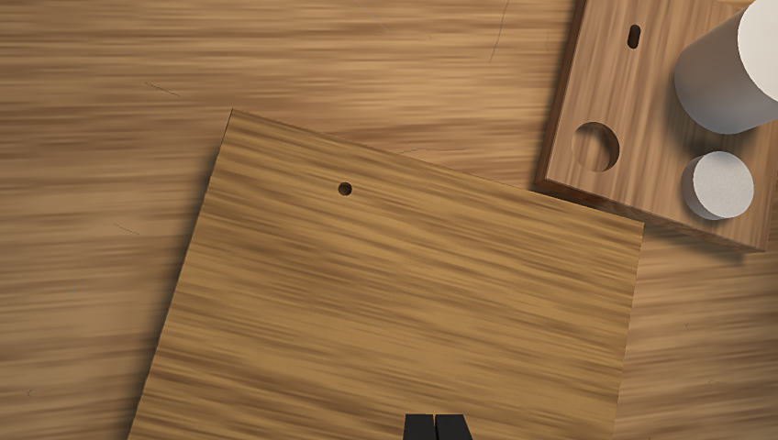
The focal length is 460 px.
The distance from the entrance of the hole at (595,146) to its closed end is 0.6 centimetres.
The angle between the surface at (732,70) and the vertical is 0°.
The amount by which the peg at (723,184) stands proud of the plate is 0.7 centimetres.
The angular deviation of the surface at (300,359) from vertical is 90°.
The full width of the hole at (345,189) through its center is 0.5 centimetres.
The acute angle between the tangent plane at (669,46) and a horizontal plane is 0°.
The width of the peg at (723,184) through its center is 2.8 centimetres.
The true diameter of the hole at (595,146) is 2.1 centimetres.
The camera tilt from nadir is 11°.
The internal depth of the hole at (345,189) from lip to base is 0.4 centimetres.
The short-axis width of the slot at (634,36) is 0.5 centimetres.
